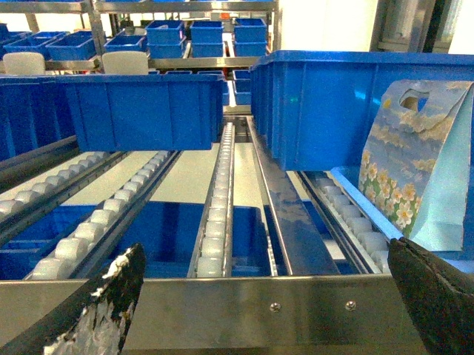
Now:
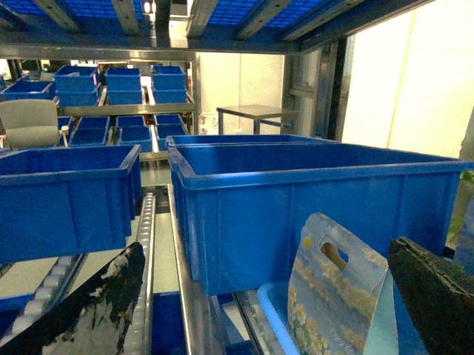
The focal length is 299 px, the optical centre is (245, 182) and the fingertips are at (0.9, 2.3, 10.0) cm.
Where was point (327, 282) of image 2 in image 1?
[403, 127]
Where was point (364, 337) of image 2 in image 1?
[434, 158]
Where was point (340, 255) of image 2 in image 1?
[419, 104]
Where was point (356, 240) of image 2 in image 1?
[440, 82]
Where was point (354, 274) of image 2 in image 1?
[432, 106]
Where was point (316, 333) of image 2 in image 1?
[386, 180]
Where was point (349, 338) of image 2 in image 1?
[420, 167]
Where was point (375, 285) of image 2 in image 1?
[453, 105]
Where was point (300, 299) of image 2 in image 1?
[373, 159]
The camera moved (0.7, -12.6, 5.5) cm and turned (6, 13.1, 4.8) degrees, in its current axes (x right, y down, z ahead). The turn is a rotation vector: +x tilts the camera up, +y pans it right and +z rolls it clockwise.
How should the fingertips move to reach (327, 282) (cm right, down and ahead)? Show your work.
Same point in image 1: (403, 127)
Lens distortion: small
With the camera's turn undone = (403, 127) rotated by (-6, -13.1, -4.8) degrees = (319, 153)
Parallax in y = 153 - 282 = -129 px
Pixels from centre = 153 - 182 = -29 px
Depth = (focal length * move down - pixels from centre * move ahead) / parallax = (299 * (-12.6) - (-29) * 5.5) / (-129) = (-3767.4 - (-159.5)) / (-129) = -3607.9 / (-129) = 28.0 cm
Right of the camera = (x - centre x) * depth / focal length = (327 - 245) * 28.0 / 299 = 7.7 cm
Down from the camera = (y - centre y) * depth / focal length = (282 - 182) * 28.0 / 299 = 9.4 cm
Offset = (right, down, depth) - fingertips = (7.7, 9.4, 28.0) - (0.9, 2.3, 10.0) = (6.8, 7.1, 18.0) cm
Between the fingers? no
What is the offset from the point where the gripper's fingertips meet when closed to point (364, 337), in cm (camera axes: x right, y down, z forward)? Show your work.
Same point in image 1: (434, 158)
Lens distortion: small
With the camera's turn undone = (434, 158) rotated by (-6, -13.1, -4.8) degrees = (347, 179)
Parallax in y = 179 - 337 = -158 px
Pixels from centre = 179 - 182 = -3 px
Depth = (focal length * move down - pixels from centre * move ahead) / parallax = (299 * (-12.6) - (-3) * 5.5) / (-158) = (-3767.4 - (-16.5)) / (-158) = -3750.9 / (-158) = 23.7 cm
Right of the camera ≈ 9.6 cm
Down from the camera ≈ 12.5 cm
Offset = (right, down, depth) - fingertips = (9.6, 12.5, 23.7) - (0.9, 2.3, 10.0) = (8.7, 10.2, 13.7) cm
Between the fingers? no
